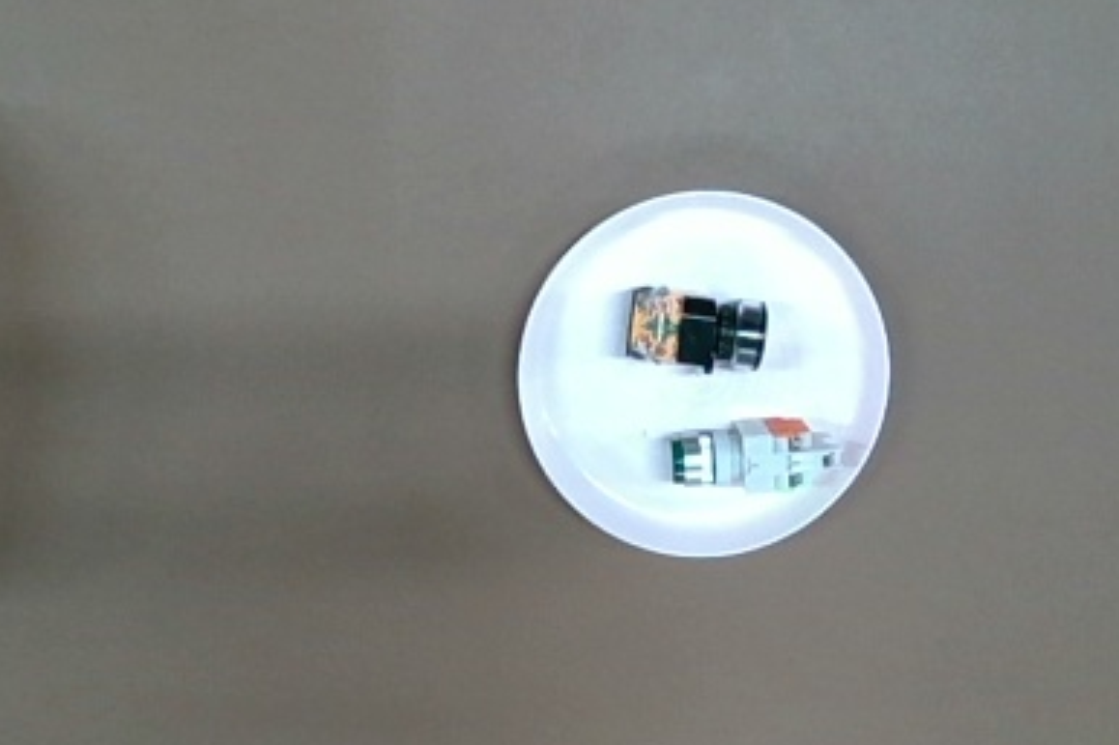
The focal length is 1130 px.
Give me the width of the plate, please. [m]
0.185 m.

How far does the camera sit from the plate (m)?
0.569 m.

